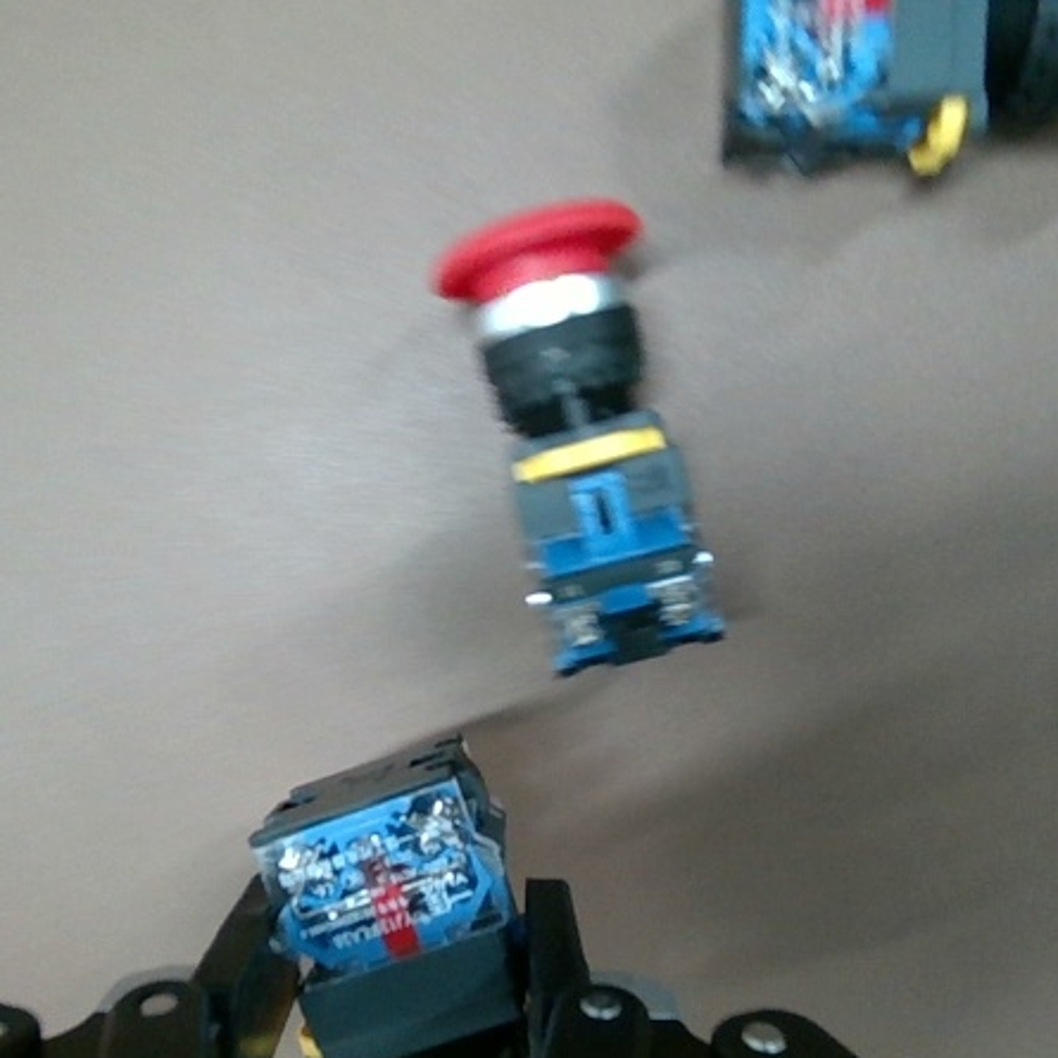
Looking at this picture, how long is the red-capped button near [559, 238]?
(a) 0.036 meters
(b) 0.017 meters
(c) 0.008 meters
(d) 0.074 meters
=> (a)
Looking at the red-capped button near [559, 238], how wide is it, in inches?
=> 0.4 inches
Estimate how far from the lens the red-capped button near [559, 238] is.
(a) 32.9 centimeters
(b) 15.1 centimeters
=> (b)
